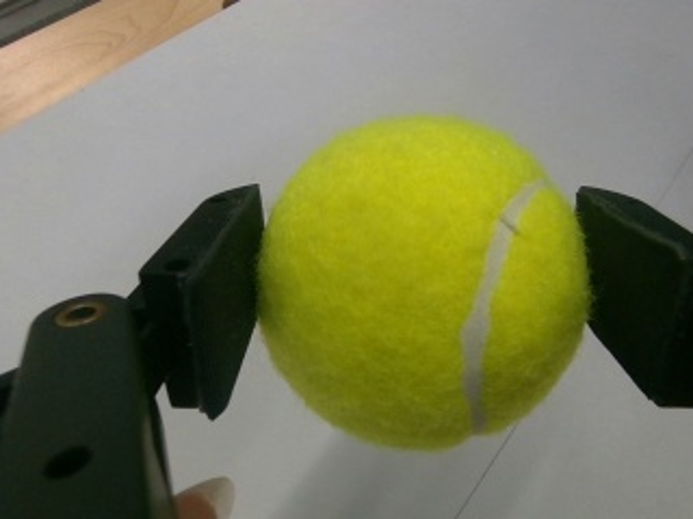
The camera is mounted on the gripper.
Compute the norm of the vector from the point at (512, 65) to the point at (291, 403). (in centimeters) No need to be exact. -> The distance is about 26 cm.
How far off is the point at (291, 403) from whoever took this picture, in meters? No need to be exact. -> Estimated at 0.19 m.
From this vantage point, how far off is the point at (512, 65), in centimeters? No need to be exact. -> 31 cm.
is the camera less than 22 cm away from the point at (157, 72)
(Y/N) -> N.
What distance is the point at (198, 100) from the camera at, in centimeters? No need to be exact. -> I'd estimate 28 cm.
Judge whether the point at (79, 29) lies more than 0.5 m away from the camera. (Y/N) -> N.
